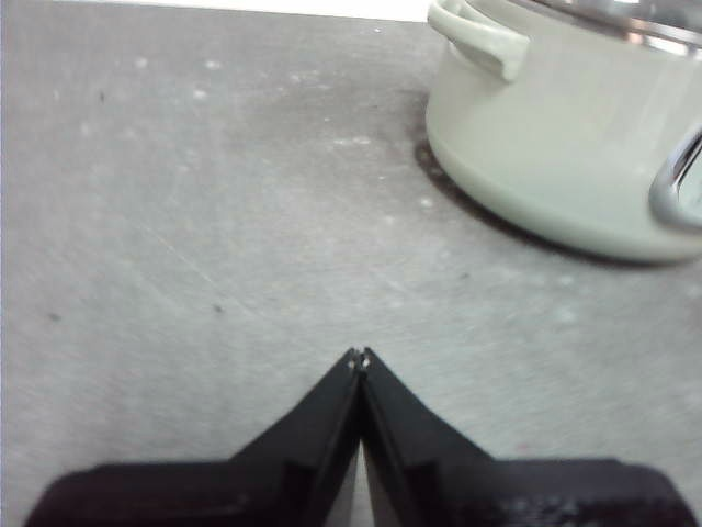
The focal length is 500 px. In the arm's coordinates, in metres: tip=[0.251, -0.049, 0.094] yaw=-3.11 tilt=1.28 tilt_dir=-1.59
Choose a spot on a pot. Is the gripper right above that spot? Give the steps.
Pot: at (564, 110)
Spot straight below the gripper: (323, 517)
Error right in the image ≈ 0.111 m
Error up in the image ≈ 0.176 m
Image right, in the arm's axes = (cos(yaw), sin(yaw)) = (cos(-3.11), sin(-3.11)) = (-1.000, -0.032)
Image up, in the arm's axes = (-sin(yaw), cos(yaw)) = (0.032, -1.000)
Move = error right × image right + error up × image up = 0.111 × (-1.000, -0.032) + 0.176 × (0.032, -1.000) = (-0.105, -0.180) m
New position = tip + move = (0.251, -0.049) + (-0.105, -0.180) = (0.146, -0.229) m
Length of the move = √((-0.105)² + (-0.180)²) = 0.208 m
Lined up (within 0.02 m)? 0.208 ≥ 0.02, so no
